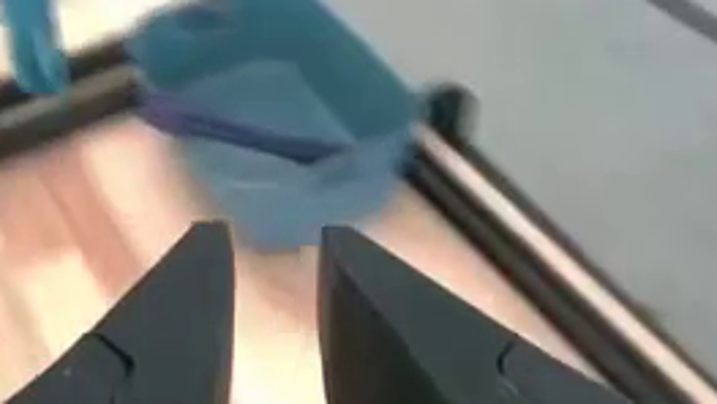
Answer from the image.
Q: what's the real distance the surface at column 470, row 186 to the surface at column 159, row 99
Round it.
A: 22 cm
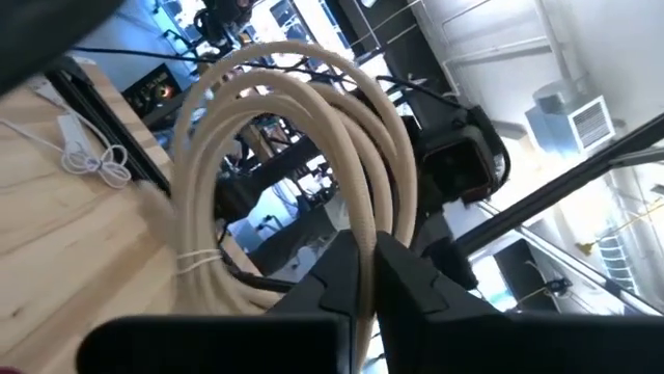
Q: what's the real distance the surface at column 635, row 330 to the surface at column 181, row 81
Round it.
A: 268 cm
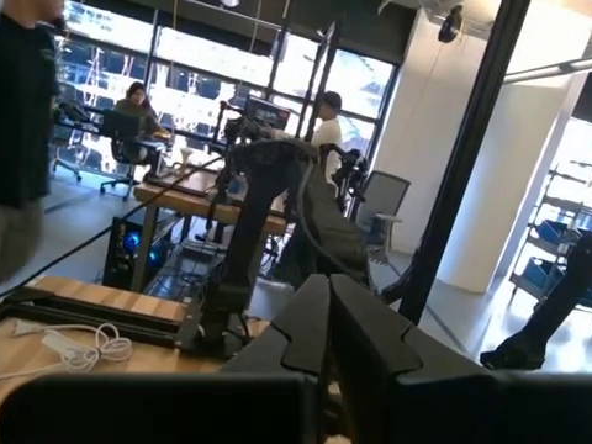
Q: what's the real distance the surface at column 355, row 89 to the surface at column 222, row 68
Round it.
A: 153 cm
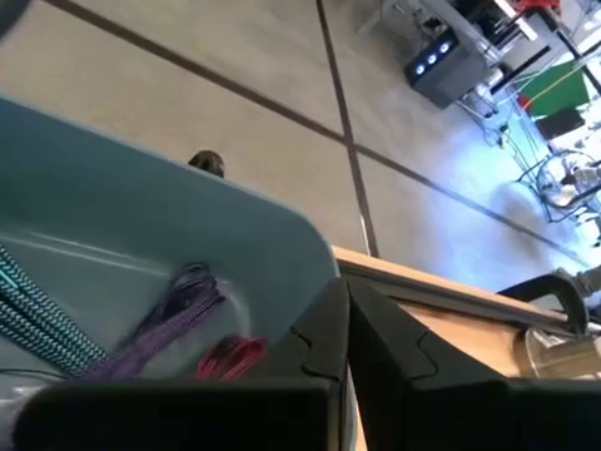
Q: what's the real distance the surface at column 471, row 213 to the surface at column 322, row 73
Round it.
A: 145 cm
